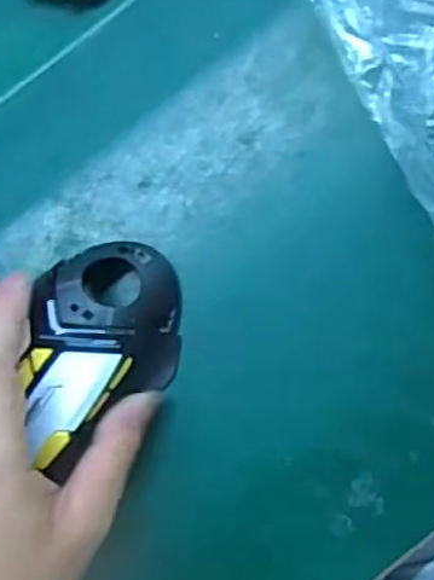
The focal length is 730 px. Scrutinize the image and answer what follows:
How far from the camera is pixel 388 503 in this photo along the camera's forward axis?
1.132 ft

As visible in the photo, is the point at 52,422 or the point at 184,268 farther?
the point at 184,268

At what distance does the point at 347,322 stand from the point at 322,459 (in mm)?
70

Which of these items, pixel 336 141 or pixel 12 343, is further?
pixel 336 141

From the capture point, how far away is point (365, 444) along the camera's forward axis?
350mm

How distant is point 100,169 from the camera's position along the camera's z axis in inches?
14.81

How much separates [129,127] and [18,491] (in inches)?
7.17

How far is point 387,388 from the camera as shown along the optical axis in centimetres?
35.1

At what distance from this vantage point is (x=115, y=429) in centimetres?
33.8

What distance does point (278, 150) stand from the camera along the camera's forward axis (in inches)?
14.57

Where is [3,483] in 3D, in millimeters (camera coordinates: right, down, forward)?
(-85, 79, 302)

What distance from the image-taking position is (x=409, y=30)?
35.4cm

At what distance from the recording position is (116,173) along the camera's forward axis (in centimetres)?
37.6

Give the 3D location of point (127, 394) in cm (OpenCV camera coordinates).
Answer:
(-4.1, 4.9, 34.6)

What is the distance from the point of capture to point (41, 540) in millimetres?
311

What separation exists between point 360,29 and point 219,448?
0.703 feet

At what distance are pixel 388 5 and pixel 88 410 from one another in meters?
0.236

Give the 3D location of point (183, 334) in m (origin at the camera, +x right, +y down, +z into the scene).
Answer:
(-0.016, 0.023, 0.368)

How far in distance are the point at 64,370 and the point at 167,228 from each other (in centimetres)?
8.8

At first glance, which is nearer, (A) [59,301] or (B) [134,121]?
(A) [59,301]

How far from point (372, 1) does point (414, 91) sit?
45mm
